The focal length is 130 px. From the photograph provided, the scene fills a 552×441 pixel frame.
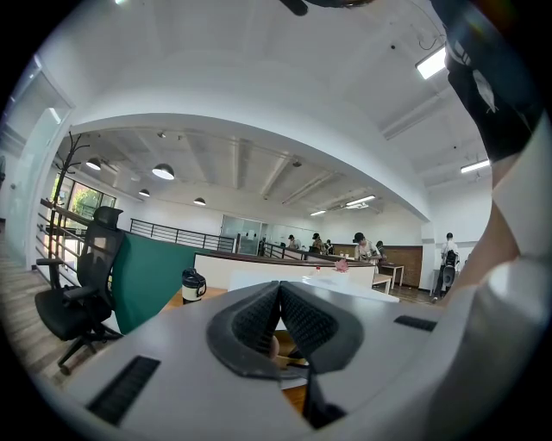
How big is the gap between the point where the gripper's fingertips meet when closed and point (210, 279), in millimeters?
873

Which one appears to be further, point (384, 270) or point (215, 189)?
point (215, 189)

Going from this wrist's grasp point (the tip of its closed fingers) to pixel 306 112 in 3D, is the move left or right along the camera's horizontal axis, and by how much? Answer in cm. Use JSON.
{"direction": "right", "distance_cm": 35.2}

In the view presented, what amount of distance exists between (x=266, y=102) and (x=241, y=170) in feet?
12.073

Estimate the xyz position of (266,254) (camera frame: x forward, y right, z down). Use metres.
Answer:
(5.764, -0.537, 1.551)

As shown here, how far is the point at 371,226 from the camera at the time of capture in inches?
186.55

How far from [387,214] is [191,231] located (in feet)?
28.056

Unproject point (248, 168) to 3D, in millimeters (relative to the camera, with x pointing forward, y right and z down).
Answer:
(4391, -1035, -1856)

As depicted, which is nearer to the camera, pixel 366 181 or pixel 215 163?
pixel 366 181

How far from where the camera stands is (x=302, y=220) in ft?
20.738

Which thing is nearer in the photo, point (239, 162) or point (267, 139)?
point (267, 139)

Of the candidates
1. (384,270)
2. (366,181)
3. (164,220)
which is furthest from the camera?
(164,220)

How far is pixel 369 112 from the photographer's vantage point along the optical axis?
5.615 feet

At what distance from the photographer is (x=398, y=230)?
3.749 m

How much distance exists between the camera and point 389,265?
3.448m

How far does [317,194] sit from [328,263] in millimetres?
4603

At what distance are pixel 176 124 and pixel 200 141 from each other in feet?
8.838

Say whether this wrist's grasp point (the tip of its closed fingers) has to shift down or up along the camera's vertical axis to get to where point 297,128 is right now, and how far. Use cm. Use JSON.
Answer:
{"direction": "up", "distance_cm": 105.3}

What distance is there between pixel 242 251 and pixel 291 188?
3.713m

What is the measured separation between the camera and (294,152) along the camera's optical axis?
1.362 meters

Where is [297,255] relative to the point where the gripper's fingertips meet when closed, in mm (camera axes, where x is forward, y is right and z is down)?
(3131, 482, 844)

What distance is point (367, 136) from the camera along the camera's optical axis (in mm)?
1718

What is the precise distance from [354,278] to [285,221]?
513.1cm

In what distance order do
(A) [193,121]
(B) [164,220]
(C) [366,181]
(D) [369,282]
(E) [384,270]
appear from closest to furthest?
(A) [193,121], (D) [369,282], (C) [366,181], (E) [384,270], (B) [164,220]

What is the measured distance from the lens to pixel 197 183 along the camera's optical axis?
5523 millimetres

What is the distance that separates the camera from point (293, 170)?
4126 mm

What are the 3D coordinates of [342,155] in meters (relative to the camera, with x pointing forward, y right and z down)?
(1.392, 0.788, -0.792)
